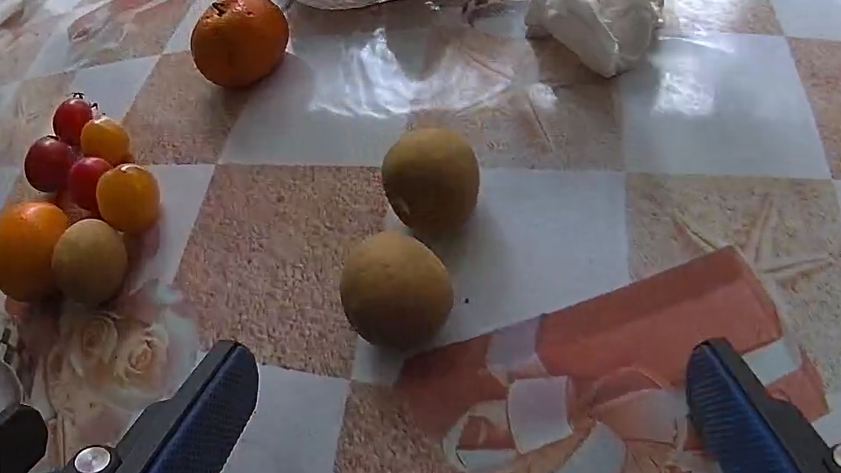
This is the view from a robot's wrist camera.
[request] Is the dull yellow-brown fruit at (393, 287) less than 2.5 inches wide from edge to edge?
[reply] yes
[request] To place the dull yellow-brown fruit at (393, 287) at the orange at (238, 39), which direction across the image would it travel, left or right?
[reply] left
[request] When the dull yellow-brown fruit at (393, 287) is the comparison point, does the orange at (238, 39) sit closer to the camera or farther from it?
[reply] farther
